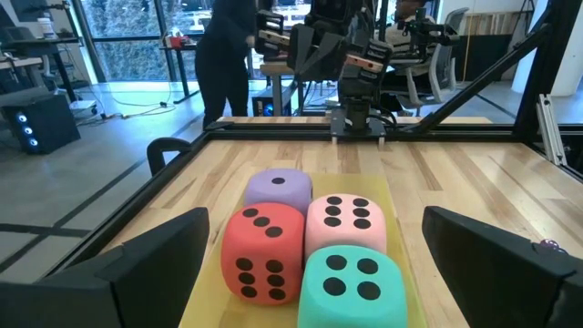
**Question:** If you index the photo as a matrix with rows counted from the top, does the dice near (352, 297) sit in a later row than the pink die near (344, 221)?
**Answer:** yes

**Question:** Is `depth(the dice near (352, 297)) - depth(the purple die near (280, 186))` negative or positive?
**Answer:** negative

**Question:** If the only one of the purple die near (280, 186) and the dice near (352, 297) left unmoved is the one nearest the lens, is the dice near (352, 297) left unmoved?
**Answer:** yes

